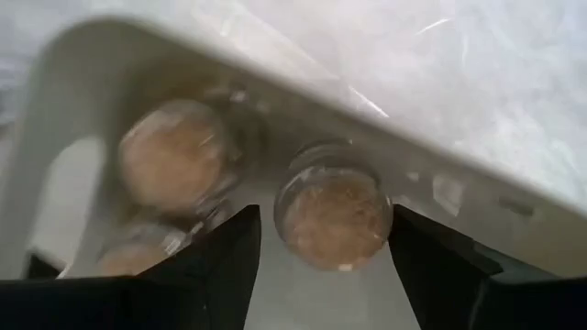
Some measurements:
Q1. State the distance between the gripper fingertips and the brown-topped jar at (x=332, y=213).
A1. 2.0 centimetres

